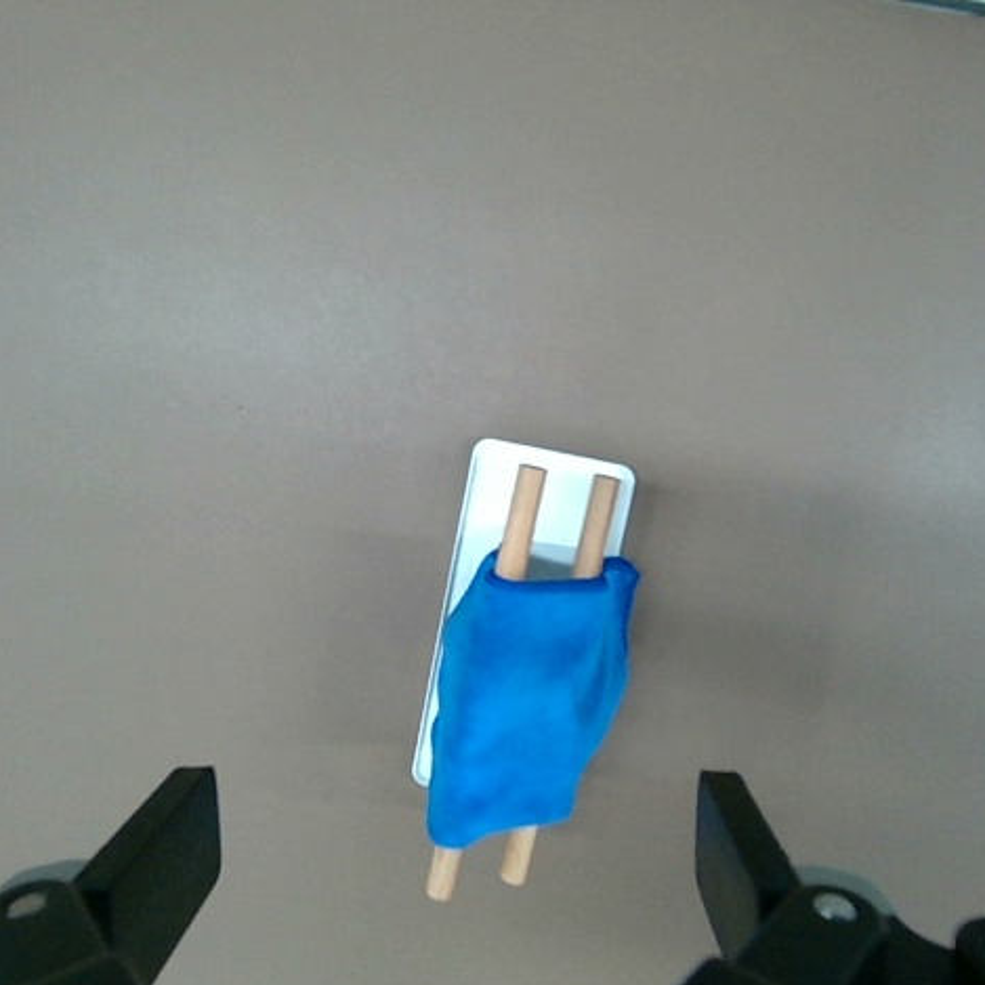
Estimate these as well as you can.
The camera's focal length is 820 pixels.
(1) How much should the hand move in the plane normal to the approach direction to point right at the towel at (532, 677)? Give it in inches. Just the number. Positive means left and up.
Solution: (-0.9, -2.0)
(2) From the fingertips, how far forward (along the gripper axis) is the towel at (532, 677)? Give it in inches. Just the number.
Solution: 10.6
